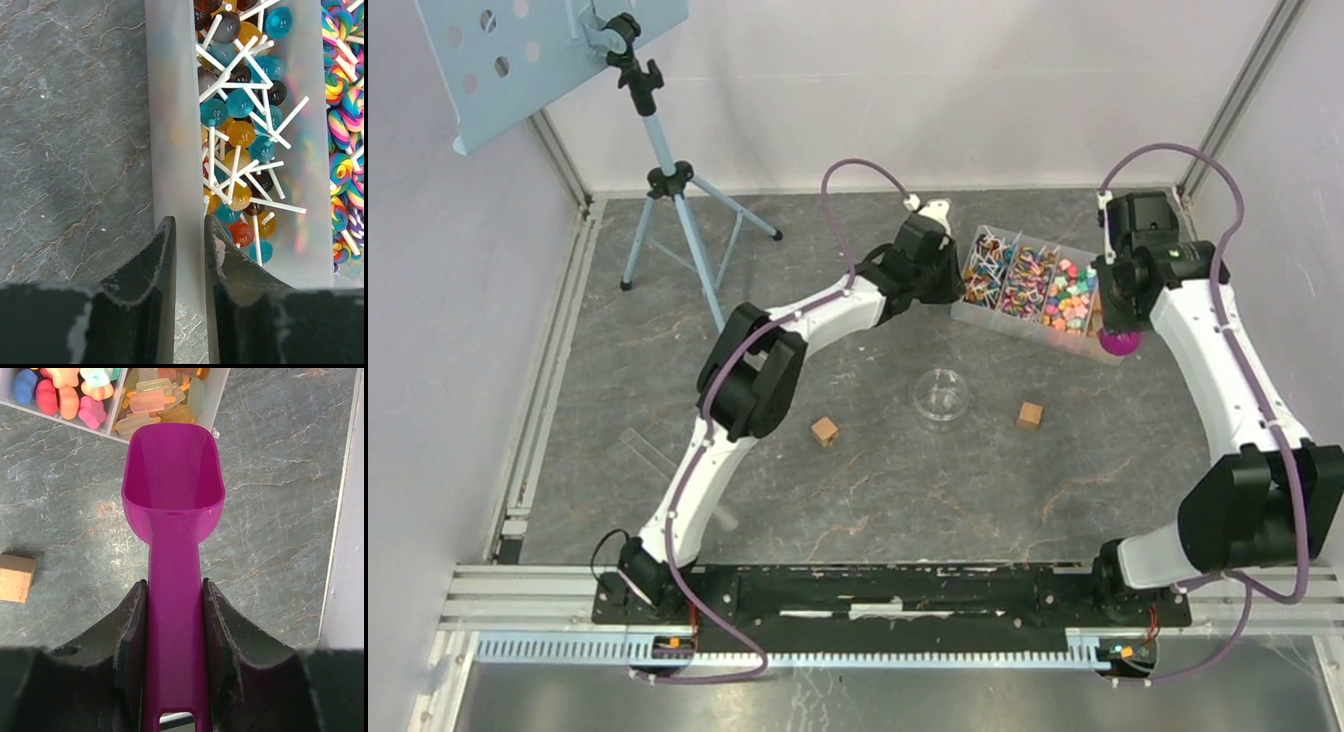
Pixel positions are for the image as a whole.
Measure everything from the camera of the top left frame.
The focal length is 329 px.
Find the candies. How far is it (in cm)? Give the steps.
Position in the image: (240, 114)
Edge pixels: (230, 93), (246, 115)
Apparent span = √((246 − 230)² + (115 − 93)²) = 27 px
Physical span ≈ 1.3 cm
Depth = focal length × physical span ÷ apparent span = 329 × 1.3 ÷ 27 = 15.8 cm
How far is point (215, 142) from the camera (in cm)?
16.3
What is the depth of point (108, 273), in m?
0.167
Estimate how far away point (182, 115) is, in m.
0.137
